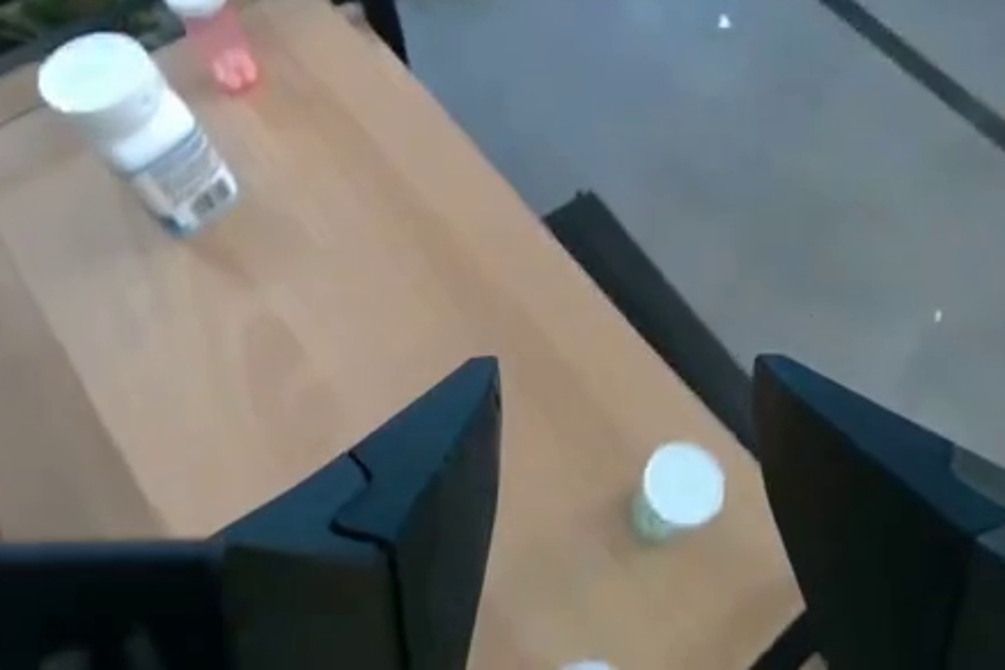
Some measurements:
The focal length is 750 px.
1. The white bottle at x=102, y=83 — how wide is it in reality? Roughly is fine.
approximately 4 cm
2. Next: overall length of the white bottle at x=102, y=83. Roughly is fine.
approximately 9 cm
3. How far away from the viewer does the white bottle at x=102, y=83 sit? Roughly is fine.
approximately 27 cm
